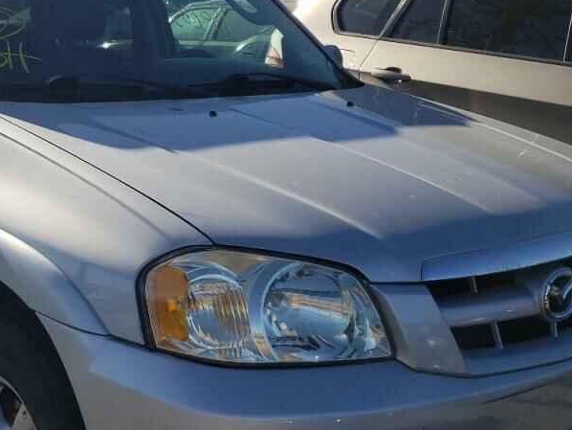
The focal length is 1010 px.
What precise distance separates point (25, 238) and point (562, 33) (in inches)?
122

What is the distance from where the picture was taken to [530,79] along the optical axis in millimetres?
4691

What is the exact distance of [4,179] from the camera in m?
2.46

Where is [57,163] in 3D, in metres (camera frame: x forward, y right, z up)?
(2.40, -0.55, 0.13)

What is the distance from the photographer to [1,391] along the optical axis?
2498mm

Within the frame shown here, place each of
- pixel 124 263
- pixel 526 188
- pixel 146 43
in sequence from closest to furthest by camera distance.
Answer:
1. pixel 124 263
2. pixel 526 188
3. pixel 146 43

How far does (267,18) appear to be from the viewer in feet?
12.6

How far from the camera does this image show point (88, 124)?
266 centimetres

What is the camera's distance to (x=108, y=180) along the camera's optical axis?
231cm

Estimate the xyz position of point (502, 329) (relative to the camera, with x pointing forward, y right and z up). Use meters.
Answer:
(2.34, 0.48, -0.26)

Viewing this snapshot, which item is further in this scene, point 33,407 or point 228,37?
point 228,37

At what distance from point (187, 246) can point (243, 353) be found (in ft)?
0.83

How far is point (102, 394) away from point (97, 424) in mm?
73

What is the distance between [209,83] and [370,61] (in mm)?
2231

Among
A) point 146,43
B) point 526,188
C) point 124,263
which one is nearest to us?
point 124,263

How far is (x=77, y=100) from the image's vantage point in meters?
2.88

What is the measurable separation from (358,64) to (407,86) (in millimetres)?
319

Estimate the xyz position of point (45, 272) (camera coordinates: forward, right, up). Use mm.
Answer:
(2223, -539, -129)

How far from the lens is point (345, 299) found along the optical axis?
216 cm

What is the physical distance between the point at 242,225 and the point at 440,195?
0.54m

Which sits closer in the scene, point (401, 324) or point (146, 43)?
point (401, 324)

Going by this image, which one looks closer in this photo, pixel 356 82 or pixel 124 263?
pixel 124 263

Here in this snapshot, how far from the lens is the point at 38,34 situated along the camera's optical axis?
305 centimetres
